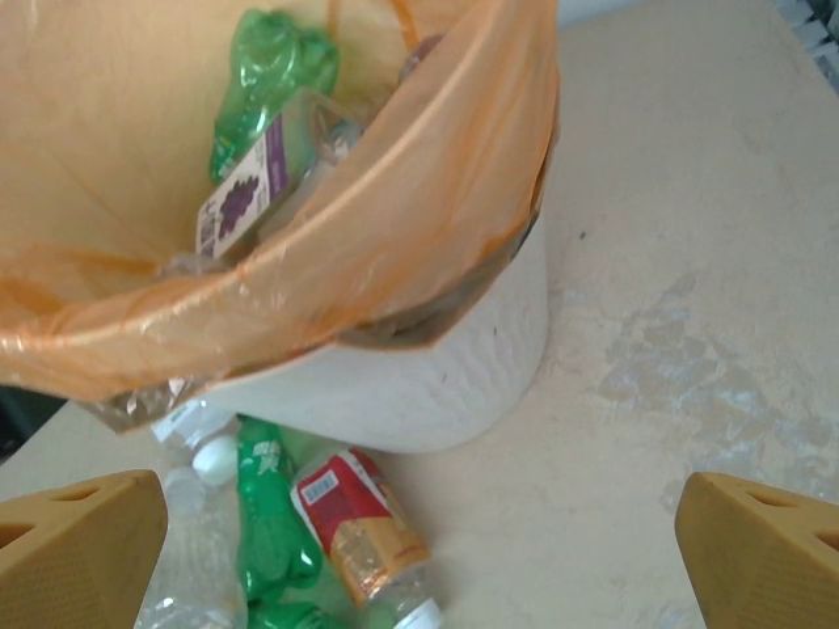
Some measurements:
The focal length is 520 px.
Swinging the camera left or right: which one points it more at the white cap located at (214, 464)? left
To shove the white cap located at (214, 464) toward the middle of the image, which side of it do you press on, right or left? left
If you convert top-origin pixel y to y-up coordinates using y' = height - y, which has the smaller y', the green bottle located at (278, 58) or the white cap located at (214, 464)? the white cap
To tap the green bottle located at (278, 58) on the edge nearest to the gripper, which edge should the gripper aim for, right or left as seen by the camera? right
